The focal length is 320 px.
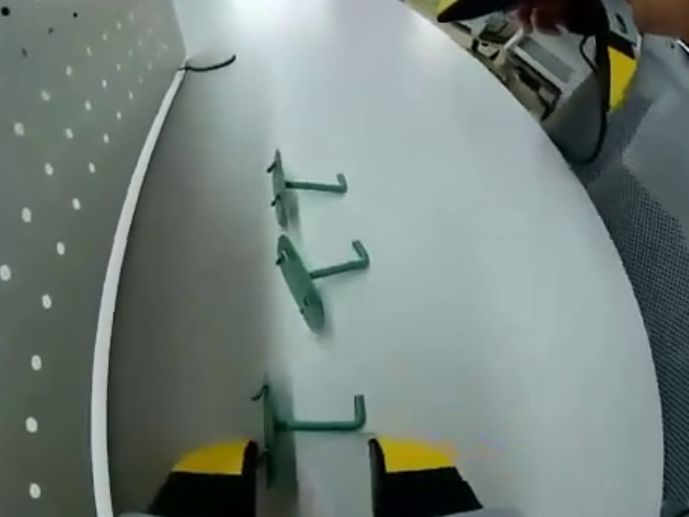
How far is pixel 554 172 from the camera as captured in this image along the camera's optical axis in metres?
0.224

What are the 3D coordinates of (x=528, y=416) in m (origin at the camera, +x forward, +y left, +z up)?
(0.125, -0.094, -0.074)

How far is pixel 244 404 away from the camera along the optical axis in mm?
121

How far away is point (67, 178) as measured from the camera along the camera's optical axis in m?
0.103

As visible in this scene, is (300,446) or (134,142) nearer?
(300,446)

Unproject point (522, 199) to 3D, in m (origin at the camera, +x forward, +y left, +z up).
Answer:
(0.199, -0.126, 0.044)

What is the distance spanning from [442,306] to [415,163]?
3.97 inches

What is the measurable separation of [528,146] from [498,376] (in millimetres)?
206

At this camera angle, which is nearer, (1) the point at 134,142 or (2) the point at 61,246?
(2) the point at 61,246

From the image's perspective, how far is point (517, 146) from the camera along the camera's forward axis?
23.4 cm

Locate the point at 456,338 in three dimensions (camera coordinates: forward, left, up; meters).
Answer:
(0.144, -0.055, -0.037)

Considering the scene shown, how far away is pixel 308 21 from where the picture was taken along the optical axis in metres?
0.363

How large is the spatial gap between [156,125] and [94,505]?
0.259 meters

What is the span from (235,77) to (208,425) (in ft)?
0.956

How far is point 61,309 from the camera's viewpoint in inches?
3.69

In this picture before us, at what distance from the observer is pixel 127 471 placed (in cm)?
9.6

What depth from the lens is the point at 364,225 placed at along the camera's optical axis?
6.83 inches

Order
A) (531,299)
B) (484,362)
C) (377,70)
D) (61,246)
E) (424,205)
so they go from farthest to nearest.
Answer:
(377,70) > (424,205) > (531,299) > (484,362) > (61,246)

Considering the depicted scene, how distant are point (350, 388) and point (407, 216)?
100 mm

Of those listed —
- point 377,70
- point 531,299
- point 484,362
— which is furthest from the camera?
point 377,70

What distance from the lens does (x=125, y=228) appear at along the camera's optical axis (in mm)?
160

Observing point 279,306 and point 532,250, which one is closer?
point 279,306

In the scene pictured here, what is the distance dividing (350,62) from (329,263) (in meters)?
0.240
